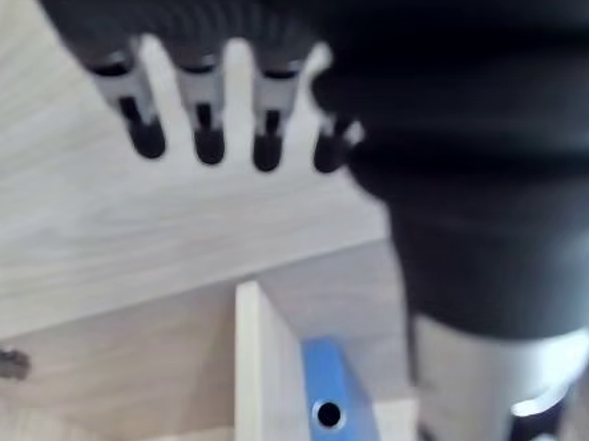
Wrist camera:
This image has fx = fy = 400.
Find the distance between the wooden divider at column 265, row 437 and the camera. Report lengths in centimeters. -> 23.5 cm.
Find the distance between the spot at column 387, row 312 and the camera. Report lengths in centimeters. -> 34.7 cm.
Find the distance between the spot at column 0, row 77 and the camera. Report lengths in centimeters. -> 18.7 cm.
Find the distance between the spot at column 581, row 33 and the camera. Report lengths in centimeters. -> 4.4 cm.
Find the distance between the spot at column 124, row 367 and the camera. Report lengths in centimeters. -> 39.7 cm.
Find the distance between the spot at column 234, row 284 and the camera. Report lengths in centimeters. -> 30.2 cm.
